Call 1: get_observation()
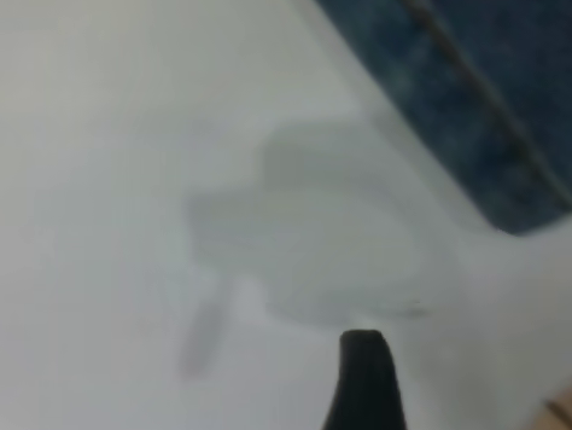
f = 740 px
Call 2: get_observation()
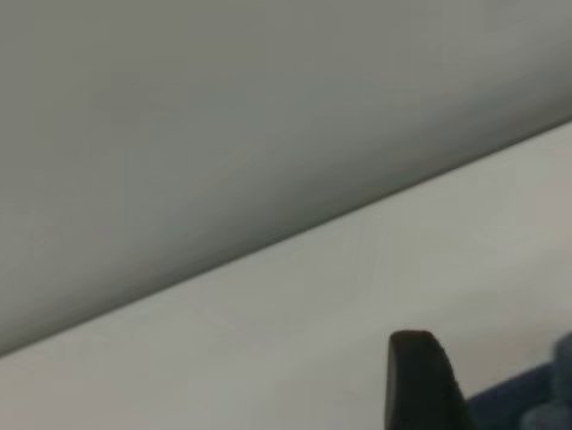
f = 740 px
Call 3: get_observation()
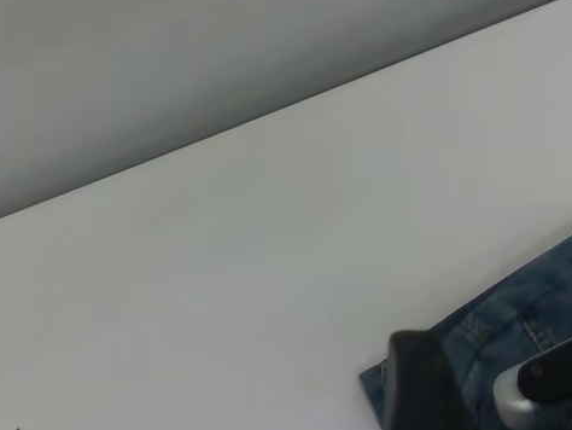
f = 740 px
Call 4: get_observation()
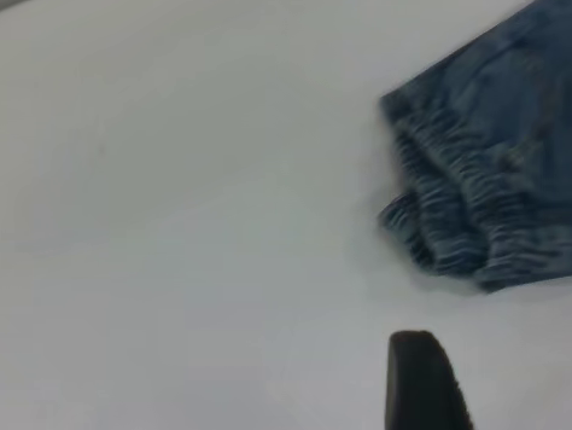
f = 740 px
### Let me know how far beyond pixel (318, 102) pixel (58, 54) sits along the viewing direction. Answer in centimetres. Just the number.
7

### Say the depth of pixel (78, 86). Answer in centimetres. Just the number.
55

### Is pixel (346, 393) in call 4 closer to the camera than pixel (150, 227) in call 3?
Yep.

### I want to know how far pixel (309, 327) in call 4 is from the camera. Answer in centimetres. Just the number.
44

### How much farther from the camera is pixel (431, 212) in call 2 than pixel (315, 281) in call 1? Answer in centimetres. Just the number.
42

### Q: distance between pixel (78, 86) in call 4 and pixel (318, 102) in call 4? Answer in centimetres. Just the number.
19

